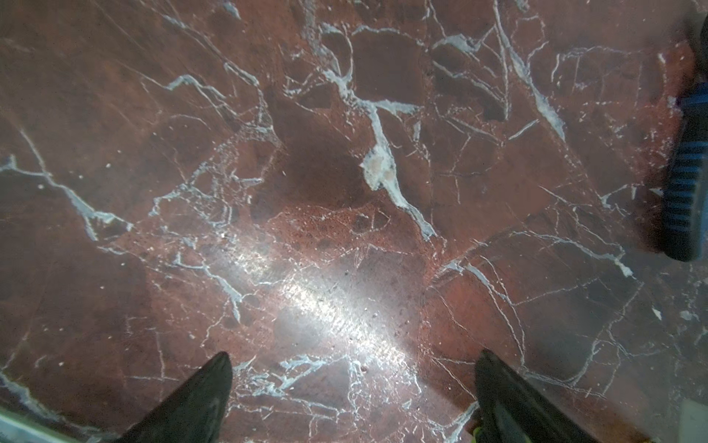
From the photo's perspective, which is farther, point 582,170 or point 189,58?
point 582,170

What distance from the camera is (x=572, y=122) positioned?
160mm

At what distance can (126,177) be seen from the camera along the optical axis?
138mm

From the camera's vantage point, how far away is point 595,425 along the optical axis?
21.0 cm

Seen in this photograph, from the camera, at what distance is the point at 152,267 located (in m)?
0.15

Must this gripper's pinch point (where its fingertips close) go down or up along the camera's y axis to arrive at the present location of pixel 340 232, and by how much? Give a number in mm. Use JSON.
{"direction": "up", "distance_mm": 44}

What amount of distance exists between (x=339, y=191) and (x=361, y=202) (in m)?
0.01

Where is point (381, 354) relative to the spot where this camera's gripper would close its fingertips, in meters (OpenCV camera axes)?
(0.020, 0.038, 0.080)

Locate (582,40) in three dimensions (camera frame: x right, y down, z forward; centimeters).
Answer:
(13.9, -10.3, 15.1)

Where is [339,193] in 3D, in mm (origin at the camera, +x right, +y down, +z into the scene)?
(-9, -16, 152)

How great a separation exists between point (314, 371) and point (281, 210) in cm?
10.7

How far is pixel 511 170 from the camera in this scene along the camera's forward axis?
16.1 centimetres

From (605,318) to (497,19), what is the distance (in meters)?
0.22

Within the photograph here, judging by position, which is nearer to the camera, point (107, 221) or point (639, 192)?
point (107, 221)

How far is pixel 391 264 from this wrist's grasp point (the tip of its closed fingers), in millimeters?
77

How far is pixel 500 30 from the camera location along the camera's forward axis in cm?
14.5

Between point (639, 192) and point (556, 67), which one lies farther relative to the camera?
point (639, 192)

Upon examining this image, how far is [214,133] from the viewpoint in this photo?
0.454ft

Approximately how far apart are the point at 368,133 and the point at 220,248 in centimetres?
11.0

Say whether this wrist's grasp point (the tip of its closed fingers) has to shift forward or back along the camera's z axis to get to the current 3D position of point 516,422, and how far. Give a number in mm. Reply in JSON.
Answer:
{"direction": "back", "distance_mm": 23}

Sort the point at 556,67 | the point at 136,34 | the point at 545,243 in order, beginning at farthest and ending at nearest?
1. the point at 545,243
2. the point at 556,67
3. the point at 136,34

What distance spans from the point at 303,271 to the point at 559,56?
0.20 meters

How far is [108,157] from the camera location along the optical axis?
0.14 meters

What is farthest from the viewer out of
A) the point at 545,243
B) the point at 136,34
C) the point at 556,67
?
the point at 545,243

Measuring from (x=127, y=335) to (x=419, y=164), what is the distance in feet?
0.68

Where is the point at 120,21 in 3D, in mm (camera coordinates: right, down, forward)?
(-117, -94, 125)

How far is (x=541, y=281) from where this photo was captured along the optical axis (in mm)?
179
